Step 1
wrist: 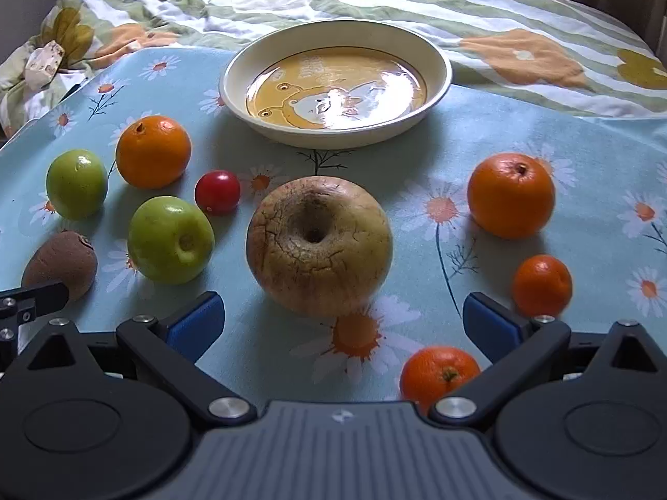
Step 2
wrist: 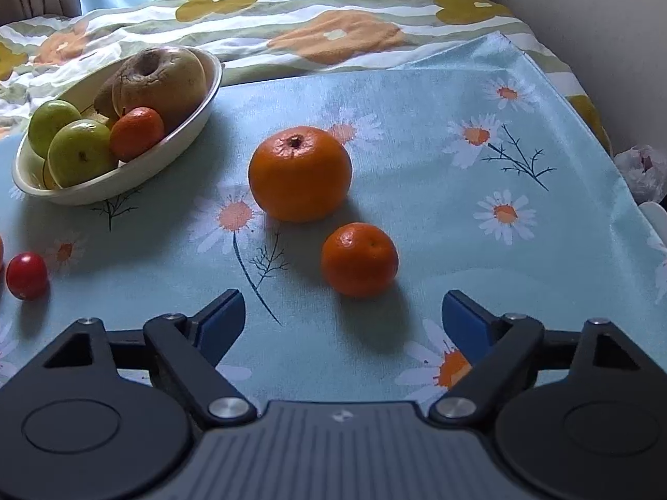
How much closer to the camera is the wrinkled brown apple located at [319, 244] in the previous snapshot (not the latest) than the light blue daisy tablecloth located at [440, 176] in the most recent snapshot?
6.5 cm.

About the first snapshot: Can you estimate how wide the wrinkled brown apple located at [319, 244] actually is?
7.1 cm.

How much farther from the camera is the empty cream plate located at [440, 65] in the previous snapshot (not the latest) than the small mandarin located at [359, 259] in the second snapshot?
14.7 cm.

